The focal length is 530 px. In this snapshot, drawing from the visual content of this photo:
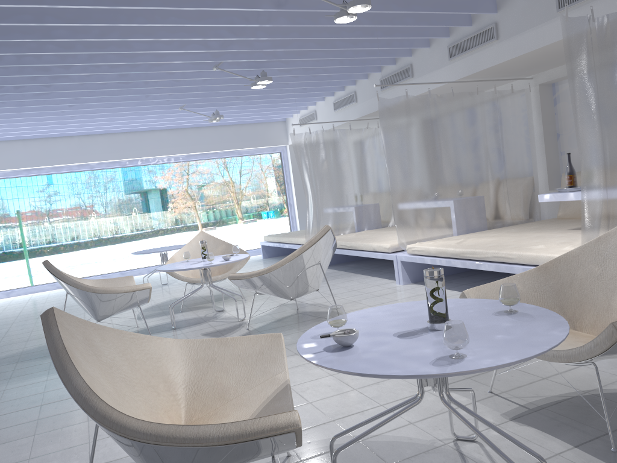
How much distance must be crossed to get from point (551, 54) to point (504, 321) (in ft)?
13.6

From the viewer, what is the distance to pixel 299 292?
164 inches

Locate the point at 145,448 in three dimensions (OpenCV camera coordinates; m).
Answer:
(-0.40, 0.53, 1.31)

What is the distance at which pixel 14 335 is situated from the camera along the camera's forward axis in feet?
17.4

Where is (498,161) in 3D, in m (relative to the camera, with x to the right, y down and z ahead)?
(2.07, -0.76, 5.81)

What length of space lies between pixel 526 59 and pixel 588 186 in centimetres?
219

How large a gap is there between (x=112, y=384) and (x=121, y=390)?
0.13ft

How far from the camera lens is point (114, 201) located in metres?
10.7

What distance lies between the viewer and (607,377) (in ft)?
8.00

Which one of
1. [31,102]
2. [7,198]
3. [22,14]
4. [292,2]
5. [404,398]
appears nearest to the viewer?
[404,398]

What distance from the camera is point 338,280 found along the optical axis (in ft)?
19.9

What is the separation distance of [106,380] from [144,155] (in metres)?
8.04

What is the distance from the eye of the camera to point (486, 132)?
226 inches

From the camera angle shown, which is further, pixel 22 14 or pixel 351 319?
pixel 22 14

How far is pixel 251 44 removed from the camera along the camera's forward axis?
5148 mm

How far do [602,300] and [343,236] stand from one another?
4.71m

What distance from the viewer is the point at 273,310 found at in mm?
4866

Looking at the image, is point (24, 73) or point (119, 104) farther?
point (119, 104)

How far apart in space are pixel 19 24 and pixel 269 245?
221 inches

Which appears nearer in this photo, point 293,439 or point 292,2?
point 293,439

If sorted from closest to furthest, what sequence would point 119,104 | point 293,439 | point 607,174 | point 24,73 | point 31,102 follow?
point 293,439, point 607,174, point 24,73, point 31,102, point 119,104

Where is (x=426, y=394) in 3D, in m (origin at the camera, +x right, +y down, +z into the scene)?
(0.55, 0.77, 2.52)

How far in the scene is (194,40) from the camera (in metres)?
4.94
